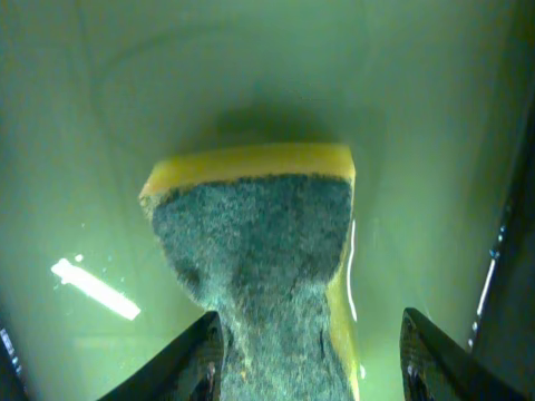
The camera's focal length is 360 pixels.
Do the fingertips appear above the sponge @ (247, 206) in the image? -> No.
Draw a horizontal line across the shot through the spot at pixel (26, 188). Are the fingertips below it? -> Yes.
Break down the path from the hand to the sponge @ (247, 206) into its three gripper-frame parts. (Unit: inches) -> 0.6 inches to the left, 1.3 inches up and 0.2 inches forward.
